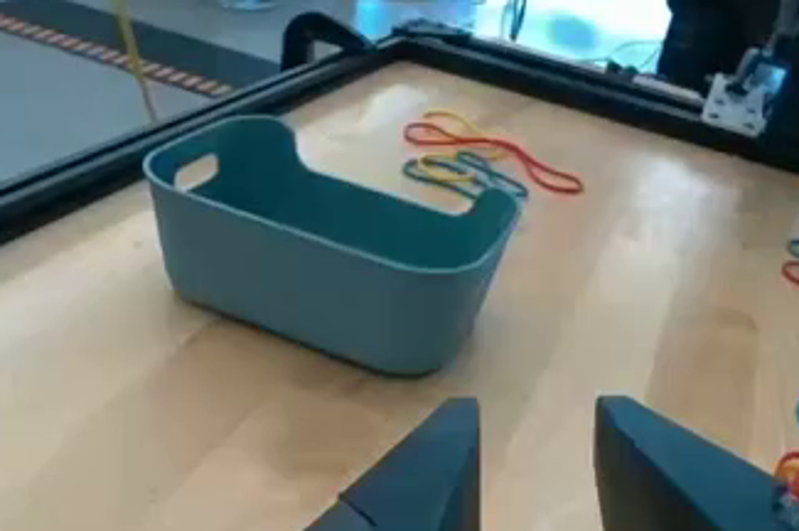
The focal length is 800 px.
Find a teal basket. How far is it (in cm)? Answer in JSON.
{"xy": [318, 259], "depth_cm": 30.9}
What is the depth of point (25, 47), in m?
3.075
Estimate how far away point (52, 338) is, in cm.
32.2
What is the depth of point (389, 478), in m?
0.080
